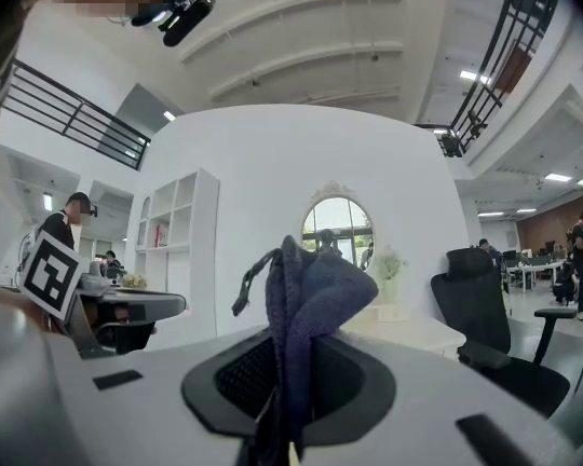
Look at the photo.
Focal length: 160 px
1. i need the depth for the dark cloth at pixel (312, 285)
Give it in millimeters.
The distance between the lens and the dark cloth at pixel (312, 285) is 94 mm.
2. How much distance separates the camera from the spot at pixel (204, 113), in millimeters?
The spot at pixel (204, 113) is at a depth of 1886 mm.
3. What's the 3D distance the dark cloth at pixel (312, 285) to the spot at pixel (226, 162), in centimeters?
The dark cloth at pixel (312, 285) and the spot at pixel (226, 162) sit about 167 cm from each other.
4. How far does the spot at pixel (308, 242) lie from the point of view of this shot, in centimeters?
The depth of the spot at pixel (308, 242) is 106 cm.
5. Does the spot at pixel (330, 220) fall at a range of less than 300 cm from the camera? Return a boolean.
True
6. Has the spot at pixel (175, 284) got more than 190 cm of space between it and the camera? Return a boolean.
False
